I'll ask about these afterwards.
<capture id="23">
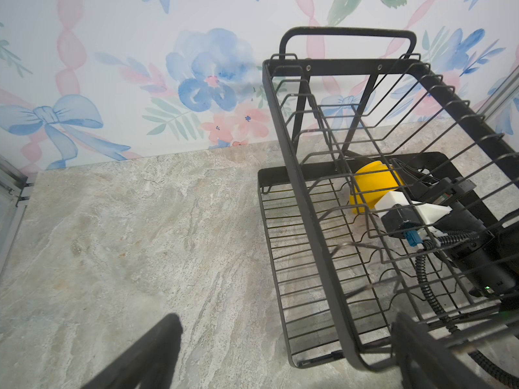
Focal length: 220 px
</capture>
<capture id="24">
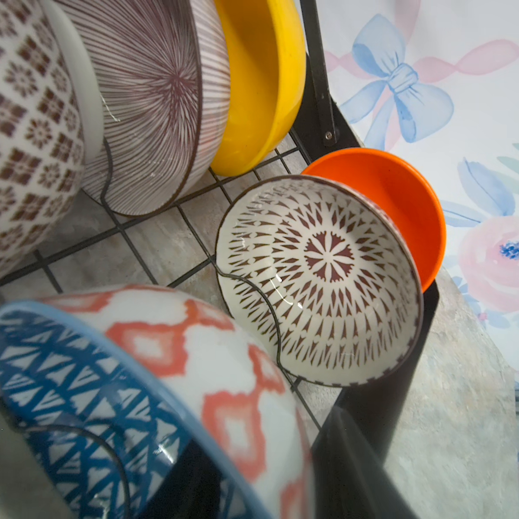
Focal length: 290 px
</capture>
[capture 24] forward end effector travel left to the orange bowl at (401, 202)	129mm
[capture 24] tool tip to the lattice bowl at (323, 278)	107mm
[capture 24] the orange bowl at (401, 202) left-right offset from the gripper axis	87mm to the right
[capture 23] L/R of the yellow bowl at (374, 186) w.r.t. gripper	Right
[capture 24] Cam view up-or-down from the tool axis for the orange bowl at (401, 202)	Up
